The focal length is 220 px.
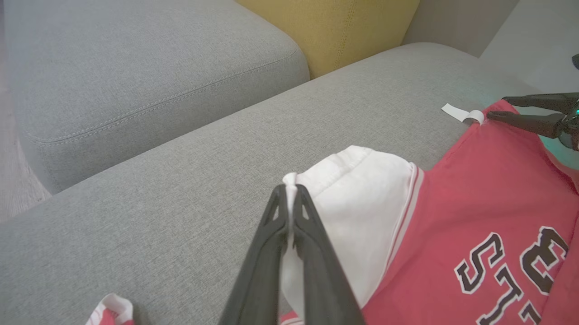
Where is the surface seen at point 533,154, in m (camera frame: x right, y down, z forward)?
(0.303, -0.022, 0.259)

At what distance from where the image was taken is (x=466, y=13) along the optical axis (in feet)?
1.711

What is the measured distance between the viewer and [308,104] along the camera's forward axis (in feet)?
1.040

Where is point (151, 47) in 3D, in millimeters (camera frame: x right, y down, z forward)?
(-252, -228, 390)

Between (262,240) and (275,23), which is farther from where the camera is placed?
(275,23)

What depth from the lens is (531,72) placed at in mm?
604

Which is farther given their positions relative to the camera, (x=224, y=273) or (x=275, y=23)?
(x=275, y=23)

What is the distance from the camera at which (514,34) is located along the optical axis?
1.987 ft

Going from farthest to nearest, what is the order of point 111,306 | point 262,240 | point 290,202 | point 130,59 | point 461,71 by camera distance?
point 461,71 > point 130,59 > point 111,306 > point 290,202 > point 262,240

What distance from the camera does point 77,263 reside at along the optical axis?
0.559ft

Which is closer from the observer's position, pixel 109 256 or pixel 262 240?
pixel 262 240

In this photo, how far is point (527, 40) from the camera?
59.1 cm

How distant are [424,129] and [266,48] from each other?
1.148 ft

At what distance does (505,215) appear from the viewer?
21.1 cm

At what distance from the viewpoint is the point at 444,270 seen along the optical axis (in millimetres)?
178

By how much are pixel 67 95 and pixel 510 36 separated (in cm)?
108.0

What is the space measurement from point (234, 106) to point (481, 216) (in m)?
0.403

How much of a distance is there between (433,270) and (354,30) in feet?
1.625

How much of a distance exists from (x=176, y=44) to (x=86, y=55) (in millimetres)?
153

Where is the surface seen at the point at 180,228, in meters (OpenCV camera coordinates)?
(-0.095, 0.049, 0.190)

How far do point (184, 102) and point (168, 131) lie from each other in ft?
0.186

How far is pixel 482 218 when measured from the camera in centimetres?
20.7

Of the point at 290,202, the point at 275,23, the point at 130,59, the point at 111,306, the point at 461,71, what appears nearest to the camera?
the point at 290,202
